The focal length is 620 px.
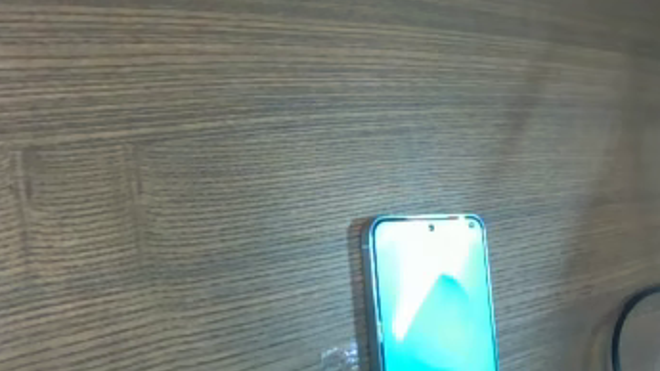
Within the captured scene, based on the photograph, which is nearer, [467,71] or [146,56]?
[146,56]

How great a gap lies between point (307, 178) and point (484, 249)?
0.099 m

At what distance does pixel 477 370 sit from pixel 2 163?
213 mm

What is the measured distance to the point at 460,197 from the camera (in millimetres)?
307

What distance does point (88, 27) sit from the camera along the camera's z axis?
0.214 meters

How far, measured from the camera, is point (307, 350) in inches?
9.59

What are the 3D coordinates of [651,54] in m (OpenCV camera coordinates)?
(0.226, -0.092, 0.441)

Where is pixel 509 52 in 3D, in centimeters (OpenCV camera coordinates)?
(9.9, -7.4, 34.8)

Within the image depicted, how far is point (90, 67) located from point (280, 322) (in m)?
0.116

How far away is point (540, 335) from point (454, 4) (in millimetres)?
179

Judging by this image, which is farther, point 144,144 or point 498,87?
point 498,87

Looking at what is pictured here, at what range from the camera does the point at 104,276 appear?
20.4 centimetres

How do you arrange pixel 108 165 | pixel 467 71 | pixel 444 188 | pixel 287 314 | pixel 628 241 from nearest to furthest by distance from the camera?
1. pixel 108 165
2. pixel 287 314
3. pixel 444 188
4. pixel 467 71
5. pixel 628 241

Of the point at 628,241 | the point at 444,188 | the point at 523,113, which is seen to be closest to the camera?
the point at 444,188

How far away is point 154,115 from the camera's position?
22.3 cm

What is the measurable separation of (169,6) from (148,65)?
0.026 m

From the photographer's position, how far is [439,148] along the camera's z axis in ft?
0.996

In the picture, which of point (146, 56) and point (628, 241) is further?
point (628, 241)

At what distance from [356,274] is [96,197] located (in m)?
0.111

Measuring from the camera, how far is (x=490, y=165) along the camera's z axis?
32.4cm

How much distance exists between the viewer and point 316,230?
10.04 inches

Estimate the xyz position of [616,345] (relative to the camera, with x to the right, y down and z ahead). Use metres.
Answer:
(0.168, 0.094, 0.363)

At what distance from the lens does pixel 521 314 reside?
320 millimetres
